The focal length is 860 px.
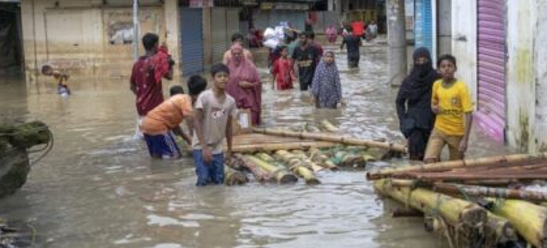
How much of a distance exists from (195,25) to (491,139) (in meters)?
17.3

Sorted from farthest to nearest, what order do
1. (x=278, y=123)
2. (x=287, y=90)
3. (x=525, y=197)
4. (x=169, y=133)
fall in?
(x=287, y=90), (x=278, y=123), (x=169, y=133), (x=525, y=197)

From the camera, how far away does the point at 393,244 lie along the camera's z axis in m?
6.44

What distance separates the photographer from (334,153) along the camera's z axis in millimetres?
9982

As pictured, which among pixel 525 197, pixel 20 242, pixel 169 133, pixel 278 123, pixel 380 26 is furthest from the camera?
pixel 380 26

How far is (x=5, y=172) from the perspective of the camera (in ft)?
27.8

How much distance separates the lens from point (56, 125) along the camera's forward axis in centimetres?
1467

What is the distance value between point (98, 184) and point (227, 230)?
2.71 meters

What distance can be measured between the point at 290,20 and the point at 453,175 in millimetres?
40801

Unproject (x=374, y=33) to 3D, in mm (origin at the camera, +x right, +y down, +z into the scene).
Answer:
(5895, -5323, 50099)

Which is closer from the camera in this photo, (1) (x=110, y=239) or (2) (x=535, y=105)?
(1) (x=110, y=239)

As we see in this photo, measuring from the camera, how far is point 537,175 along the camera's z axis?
636 centimetres

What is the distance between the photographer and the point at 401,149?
982cm

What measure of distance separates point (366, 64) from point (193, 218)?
22404mm

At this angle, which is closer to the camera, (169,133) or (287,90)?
(169,133)

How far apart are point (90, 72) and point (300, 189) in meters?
18.1

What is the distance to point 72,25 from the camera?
2581 centimetres

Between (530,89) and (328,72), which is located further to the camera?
(328,72)

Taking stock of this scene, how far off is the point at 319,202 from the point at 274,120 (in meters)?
6.60

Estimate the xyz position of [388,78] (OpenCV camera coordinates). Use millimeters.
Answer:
(2918, -1145, 21669)

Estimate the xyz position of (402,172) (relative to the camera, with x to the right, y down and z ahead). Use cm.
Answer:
(103, 39, 680)

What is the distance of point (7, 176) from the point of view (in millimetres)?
8515

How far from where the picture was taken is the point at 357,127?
13.4m
